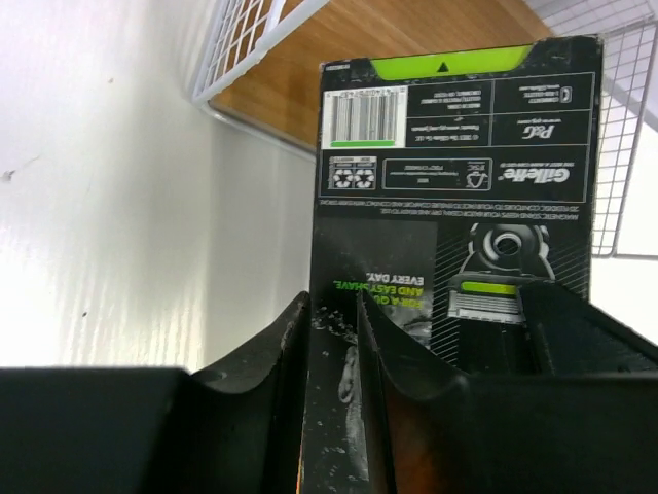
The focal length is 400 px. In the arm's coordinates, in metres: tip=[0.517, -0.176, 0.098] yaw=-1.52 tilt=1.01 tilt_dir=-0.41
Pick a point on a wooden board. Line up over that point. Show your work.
Wooden board: pixel (275, 97)
Where the gripper would land: (330, 298)
Offset right in the picture ~ 0.012 m (measured parallel to the ground, though from here the point appears left of the landing spot)
Offset up in the picture ~ 0.097 m
Picture right, in the arm's axes = (cos(yaw), sin(yaw)) = (cos(-1.52), sin(-1.52)) = (0.051, -0.999)
Picture up, in the arm's axes = (-sin(yaw), cos(yaw)) = (0.999, 0.051)
Move = offset right * picture right + offset up * picture up = 0.012 * (0.051, -0.999) + 0.097 * (0.999, 0.051) = (0.098, -0.007) m
Target = tip + move = (0.517, -0.176) + (0.098, -0.007) = (0.615, -0.183) m
Length of the move = sqrt(0.098**2 + (-0.007)**2) = 0.098 m
Lined up before the move (within 0.02 m)? 0.098 >= 0.02, so no
